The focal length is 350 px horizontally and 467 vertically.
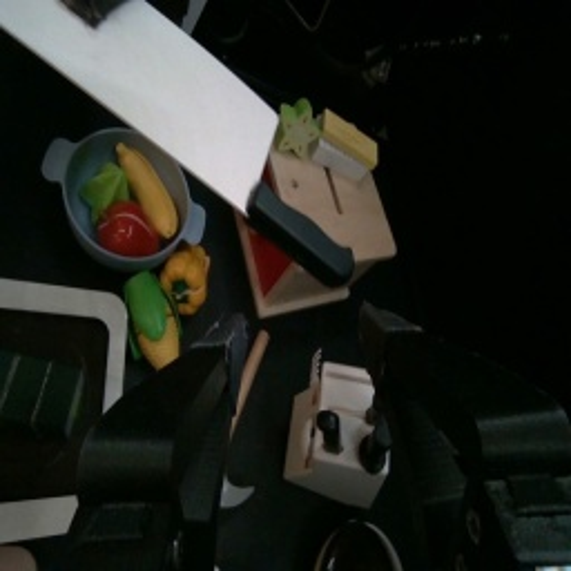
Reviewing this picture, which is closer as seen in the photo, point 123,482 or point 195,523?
point 123,482

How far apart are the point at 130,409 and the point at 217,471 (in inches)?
1.48

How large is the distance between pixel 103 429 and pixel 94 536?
0.015 meters

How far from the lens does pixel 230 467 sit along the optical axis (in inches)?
15.36

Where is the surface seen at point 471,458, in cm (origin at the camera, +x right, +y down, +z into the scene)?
(4.0, 2.8, 7.5)

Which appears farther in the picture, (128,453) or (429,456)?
(429,456)

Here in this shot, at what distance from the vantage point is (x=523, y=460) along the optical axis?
7.0 cm

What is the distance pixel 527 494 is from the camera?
69 millimetres

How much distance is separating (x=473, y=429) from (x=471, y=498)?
1.3 centimetres

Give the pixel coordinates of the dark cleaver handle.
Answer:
(302,235)

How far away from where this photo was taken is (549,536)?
6.4cm

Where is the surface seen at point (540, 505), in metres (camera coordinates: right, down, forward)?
(0.049, 0.032, 0.067)

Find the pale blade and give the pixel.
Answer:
(168, 97)

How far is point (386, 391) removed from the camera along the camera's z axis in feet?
0.408

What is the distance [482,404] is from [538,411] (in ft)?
0.035

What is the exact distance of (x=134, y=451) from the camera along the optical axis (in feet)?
0.234

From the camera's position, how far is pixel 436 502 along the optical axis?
10.0 cm

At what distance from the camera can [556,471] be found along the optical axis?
0.232 feet

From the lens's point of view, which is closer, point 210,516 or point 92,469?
point 92,469
